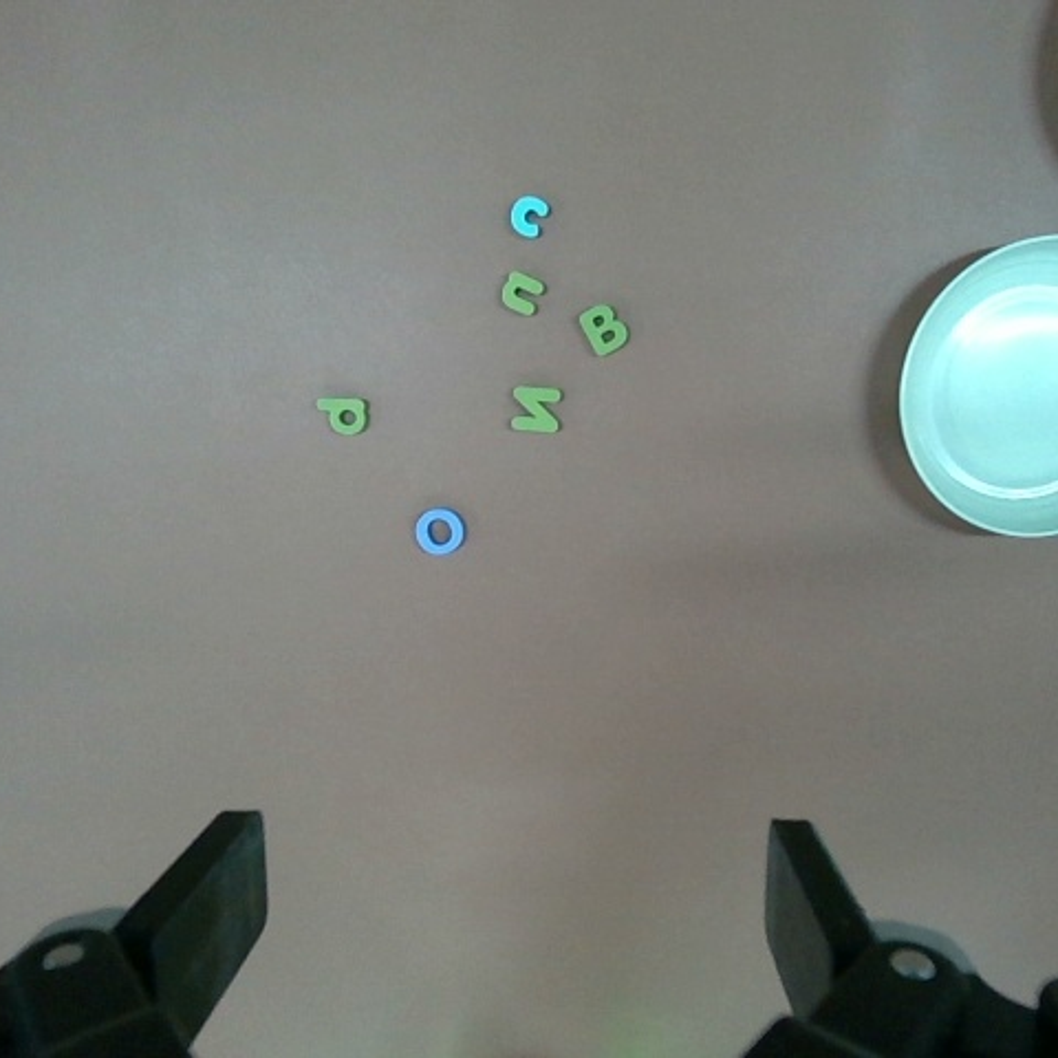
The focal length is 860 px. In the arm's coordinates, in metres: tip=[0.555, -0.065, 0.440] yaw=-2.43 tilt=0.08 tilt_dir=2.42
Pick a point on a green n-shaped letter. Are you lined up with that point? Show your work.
Green n-shaped letter: pixel (532, 397)
Where the gripper would land: (549, 519)
Offset right in the image: about -0.010 m
Offset up in the image: about 0.084 m
Image right, in the arm's axes = (cos(yaw), sin(yaw)) = (cos(-2.43), sin(-2.43)) = (-0.757, -0.653)
Image up, in the arm's axes = (-sin(yaw), cos(yaw)) = (0.653, -0.757)
Move = offset right * image right + offset up * image up = -0.010 * (-0.757, -0.653) + 0.084 * (0.653, -0.757) = (0.062, -0.057) m
Goal = tip + move = (0.555, -0.065) + (0.062, -0.057) = (0.617, -0.122) m
Length of the move = sqrt(0.062^2 + (-0.057)^2) = 0.084 m
Lined up (within 0.02 m)? 0.084 >= 0.02, so no
